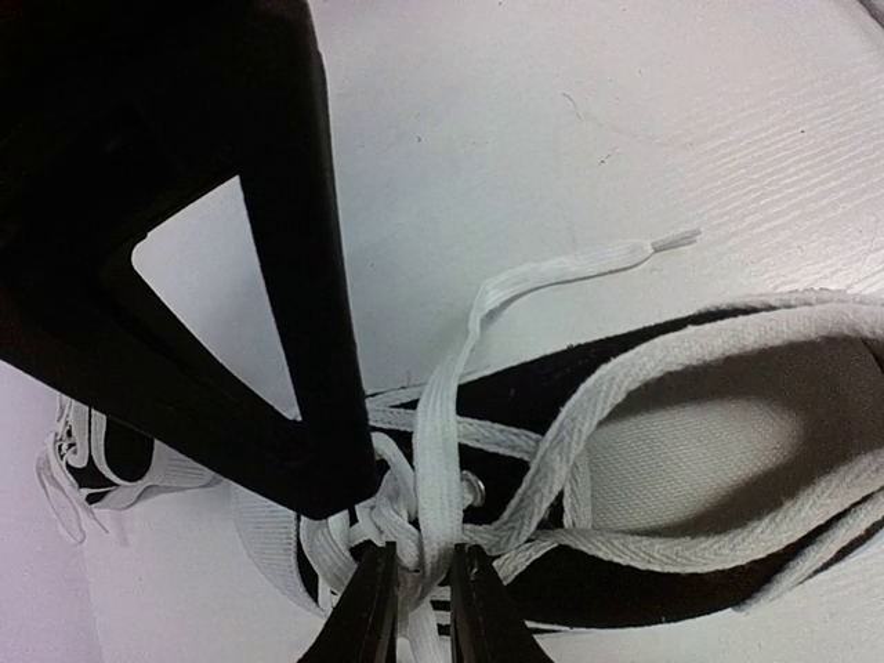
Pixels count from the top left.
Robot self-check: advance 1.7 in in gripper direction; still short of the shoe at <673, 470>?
no
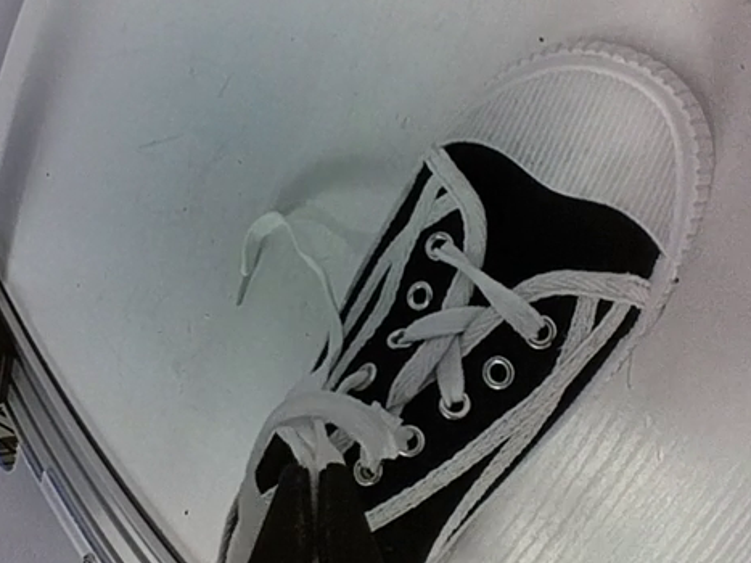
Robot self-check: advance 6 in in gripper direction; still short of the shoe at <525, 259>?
no
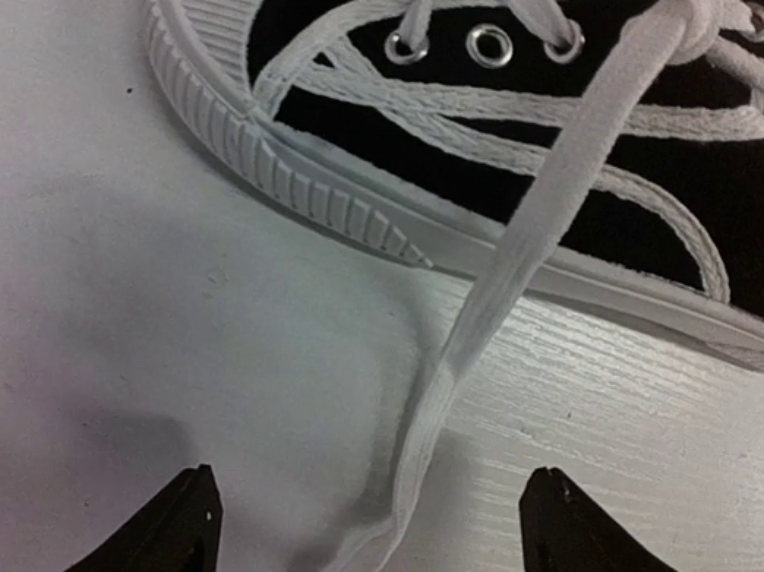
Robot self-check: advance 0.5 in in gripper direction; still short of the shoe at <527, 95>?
yes
